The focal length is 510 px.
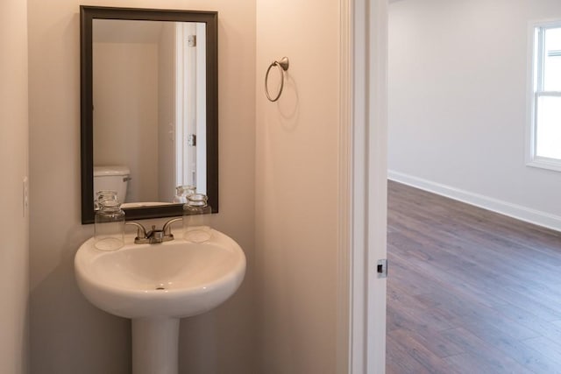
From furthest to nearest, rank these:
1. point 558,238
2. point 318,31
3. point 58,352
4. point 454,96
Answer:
1. point 454,96
2. point 558,238
3. point 58,352
4. point 318,31

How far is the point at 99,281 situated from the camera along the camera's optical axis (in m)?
1.59

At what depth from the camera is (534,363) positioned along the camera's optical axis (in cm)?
263

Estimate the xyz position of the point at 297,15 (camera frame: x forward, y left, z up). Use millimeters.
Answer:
(1779, -60, 602)

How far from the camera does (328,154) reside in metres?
1.58

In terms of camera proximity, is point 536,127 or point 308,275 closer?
point 308,275

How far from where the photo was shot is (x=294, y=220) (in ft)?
6.16

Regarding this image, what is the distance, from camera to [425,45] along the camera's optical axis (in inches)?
273

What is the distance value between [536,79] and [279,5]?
171 inches

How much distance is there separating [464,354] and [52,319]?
2.06 m

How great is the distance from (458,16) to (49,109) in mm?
5599

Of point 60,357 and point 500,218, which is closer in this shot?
point 60,357

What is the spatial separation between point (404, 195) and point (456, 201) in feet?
2.26

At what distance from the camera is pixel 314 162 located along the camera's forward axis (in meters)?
1.70

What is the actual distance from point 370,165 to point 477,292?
2.53 m

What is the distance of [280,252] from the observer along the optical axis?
2.04 m

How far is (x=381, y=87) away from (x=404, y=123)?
6.42 meters

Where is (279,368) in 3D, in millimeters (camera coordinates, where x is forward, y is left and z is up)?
(2080, 5, -744)

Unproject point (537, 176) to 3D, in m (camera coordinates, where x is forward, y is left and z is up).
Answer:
(5.34, -2.71, 0.11)

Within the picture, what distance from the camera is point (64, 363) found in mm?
2045

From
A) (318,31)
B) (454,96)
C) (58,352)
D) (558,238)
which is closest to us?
(318,31)

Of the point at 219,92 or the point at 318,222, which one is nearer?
the point at 318,222

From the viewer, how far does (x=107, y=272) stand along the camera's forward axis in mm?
1807
